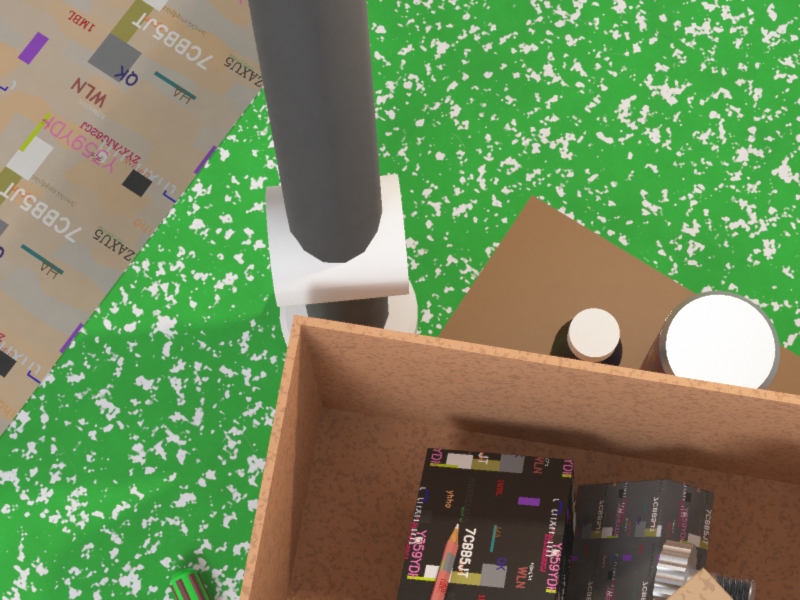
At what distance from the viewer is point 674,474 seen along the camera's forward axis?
112.4 centimetres

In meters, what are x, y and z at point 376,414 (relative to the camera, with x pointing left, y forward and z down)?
(0.016, 1.132, 0.076)

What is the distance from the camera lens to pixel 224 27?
1922mm

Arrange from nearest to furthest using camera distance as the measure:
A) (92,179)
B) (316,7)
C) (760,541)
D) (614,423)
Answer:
(316,7), (614,423), (760,541), (92,179)

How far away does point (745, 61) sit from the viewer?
1.207 metres

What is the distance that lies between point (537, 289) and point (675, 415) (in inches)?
7.88

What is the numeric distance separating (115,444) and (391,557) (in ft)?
0.656

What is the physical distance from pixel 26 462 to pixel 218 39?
2.894 feet

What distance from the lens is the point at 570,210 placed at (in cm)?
117.8

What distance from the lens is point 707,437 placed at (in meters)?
1.030

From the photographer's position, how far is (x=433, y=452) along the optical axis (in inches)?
41.70

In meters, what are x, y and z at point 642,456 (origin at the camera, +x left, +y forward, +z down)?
(-0.159, 1.118, 0.103)

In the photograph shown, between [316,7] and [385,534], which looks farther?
[385,534]

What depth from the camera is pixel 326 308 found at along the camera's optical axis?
102.4 centimetres

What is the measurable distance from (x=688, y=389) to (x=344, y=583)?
29.9 cm

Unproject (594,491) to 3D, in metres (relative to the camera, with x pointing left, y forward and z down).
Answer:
(-0.124, 1.085, 0.122)

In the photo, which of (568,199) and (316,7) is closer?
(316,7)

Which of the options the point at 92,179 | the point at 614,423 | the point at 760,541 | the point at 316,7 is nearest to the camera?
the point at 316,7

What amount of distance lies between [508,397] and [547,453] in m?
0.125

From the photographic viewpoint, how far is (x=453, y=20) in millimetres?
1218

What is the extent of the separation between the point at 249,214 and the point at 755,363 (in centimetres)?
36.6

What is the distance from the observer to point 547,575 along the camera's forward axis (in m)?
0.992

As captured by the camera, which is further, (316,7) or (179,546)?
(179,546)
